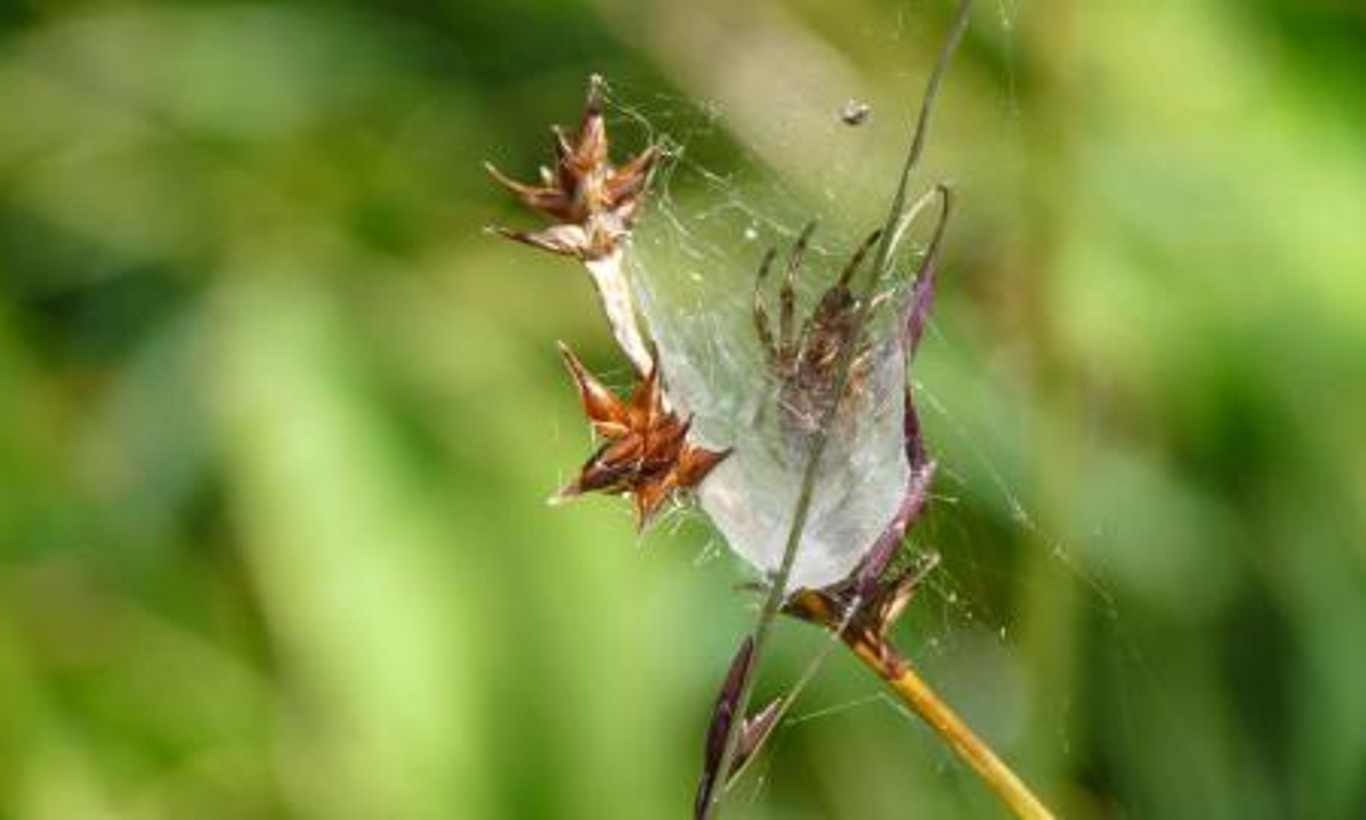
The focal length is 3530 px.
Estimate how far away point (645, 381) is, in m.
0.174
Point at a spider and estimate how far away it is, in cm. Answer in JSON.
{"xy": [815, 338], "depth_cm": 18.5}
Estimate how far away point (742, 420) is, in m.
0.206
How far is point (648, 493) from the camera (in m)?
0.175
